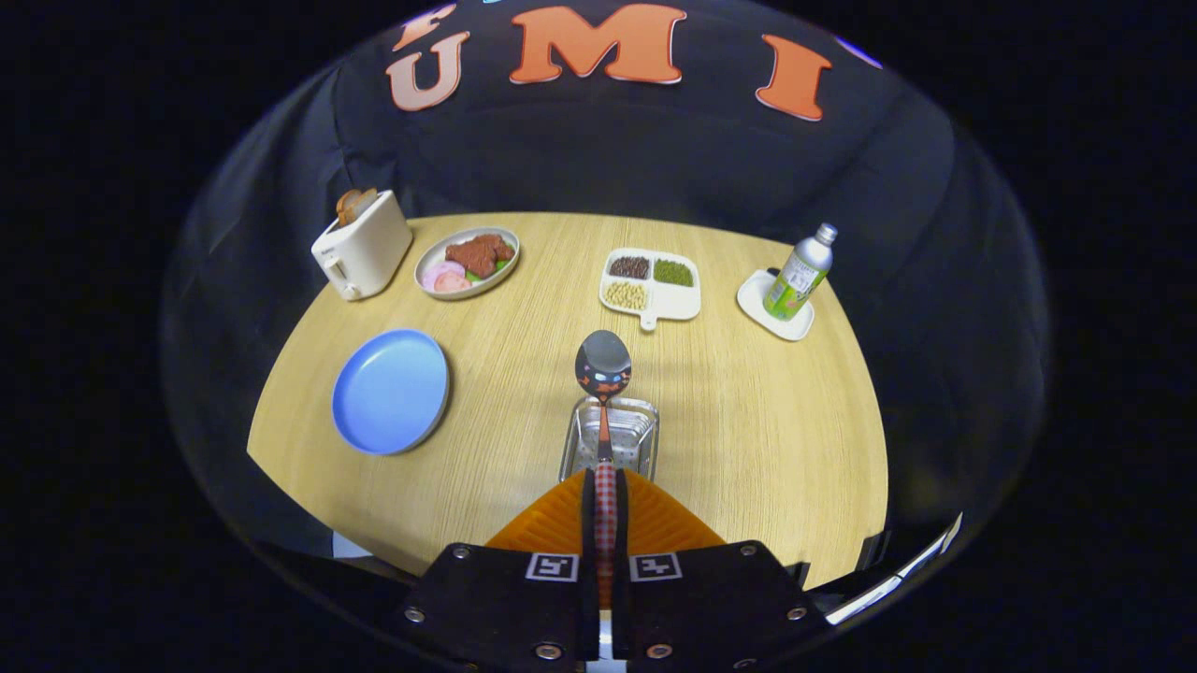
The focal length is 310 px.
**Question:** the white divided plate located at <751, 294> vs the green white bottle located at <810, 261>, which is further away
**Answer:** white divided plate

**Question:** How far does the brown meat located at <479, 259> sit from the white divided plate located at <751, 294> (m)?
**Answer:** 0.460

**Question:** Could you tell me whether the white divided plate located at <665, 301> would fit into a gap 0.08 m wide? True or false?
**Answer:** False.

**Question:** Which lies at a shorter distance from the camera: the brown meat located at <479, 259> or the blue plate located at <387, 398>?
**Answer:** blue plate

